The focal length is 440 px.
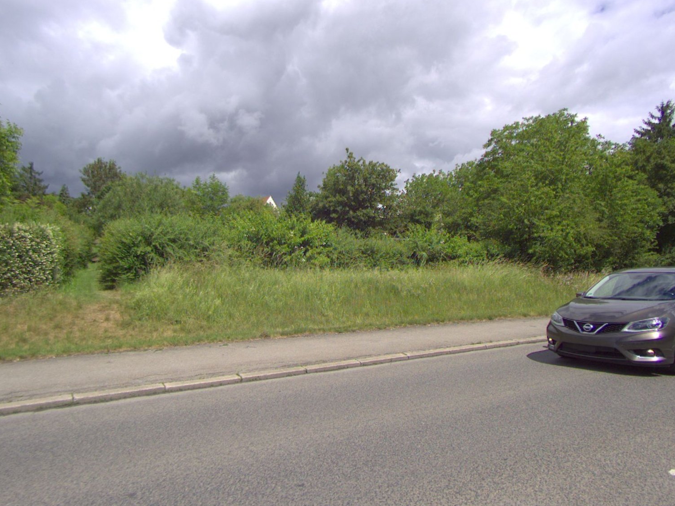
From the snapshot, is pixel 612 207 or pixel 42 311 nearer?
pixel 42 311

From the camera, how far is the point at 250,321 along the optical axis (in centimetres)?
1066

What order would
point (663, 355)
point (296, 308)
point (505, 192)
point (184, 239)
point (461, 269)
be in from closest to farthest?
1. point (663, 355)
2. point (296, 308)
3. point (184, 239)
4. point (461, 269)
5. point (505, 192)

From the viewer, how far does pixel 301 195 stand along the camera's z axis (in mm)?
34205

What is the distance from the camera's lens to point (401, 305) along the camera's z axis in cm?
1365

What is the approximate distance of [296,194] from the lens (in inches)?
1336

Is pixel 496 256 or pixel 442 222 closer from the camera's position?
pixel 496 256

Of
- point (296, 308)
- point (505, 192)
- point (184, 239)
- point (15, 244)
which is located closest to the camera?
point (15, 244)

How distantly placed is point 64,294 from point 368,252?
1175cm

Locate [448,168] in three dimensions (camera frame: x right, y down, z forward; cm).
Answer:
(1383, -1019, 5697)

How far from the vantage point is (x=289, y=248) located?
1628 cm

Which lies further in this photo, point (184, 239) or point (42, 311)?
point (184, 239)

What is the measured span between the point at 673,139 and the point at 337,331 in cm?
3455

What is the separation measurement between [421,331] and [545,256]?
15.9 meters

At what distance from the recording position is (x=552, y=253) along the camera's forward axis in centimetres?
2171

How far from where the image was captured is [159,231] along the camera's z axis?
43.2 feet

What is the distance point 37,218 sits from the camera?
10003 millimetres

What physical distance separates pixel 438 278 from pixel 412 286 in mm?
1732

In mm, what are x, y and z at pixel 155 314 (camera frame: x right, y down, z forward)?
(-4213, 1365, 9961)

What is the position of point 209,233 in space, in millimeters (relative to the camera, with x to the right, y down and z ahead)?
(-4168, -601, 14163)

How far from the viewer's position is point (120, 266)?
506 inches

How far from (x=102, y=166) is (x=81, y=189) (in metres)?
3.75

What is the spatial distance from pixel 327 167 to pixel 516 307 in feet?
64.3
